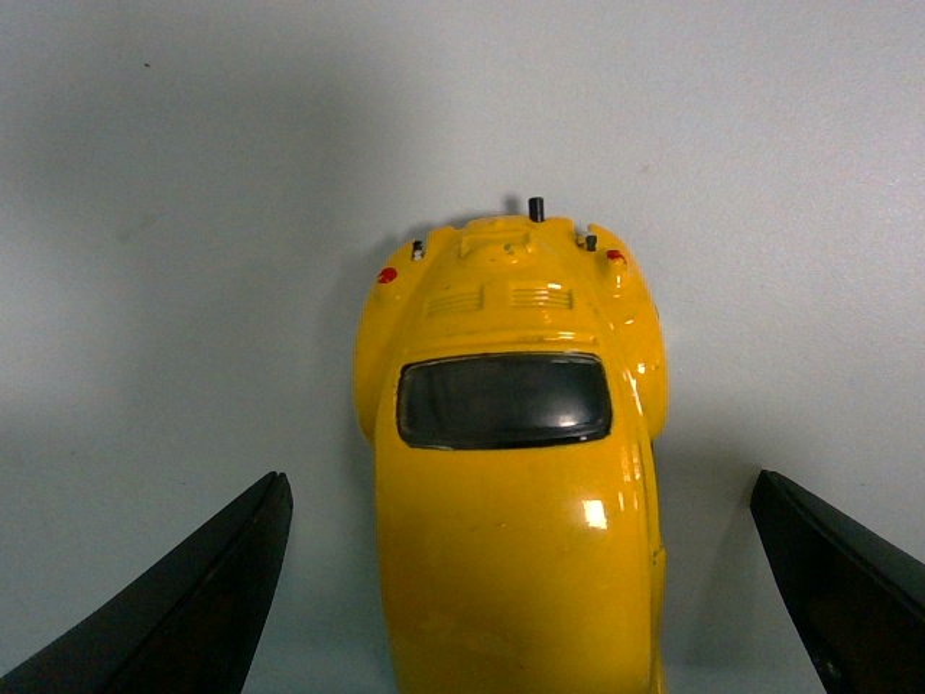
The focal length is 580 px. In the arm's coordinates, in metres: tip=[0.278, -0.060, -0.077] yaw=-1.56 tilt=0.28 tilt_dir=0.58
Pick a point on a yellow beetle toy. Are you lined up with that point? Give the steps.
Yellow beetle toy: at (513, 493)
Where the gripper would land: (512, 476)
Offset right in the picture ~ 0.001 m
Offset up in the picture ~ 0.014 m, after correcting for the viewing angle (in raw pixels, the point is below the landing spot)
Picture right, in the arm's axes = (cos(yaw), sin(yaw)) = (cos(-1.56), sin(-1.56)) = (0.011, -1.000)
Picture up, in the arm's axes = (-sin(yaw), cos(yaw)) = (1.000, 0.011)
Move = offset right * picture right + offset up * picture up = 0.001 * (0.011, -1.000) + 0.014 * (1.000, 0.011) = (0.014, -0.001) m
New position = tip + move = (0.278, -0.060) + (0.014, -0.001) = (0.292, -0.061) m
Distance to move = sqrt(0.014**2 + (-0.001)**2) = 0.014 m
Lined up (within 0.02 m)? 0.014 < 0.02, so yes
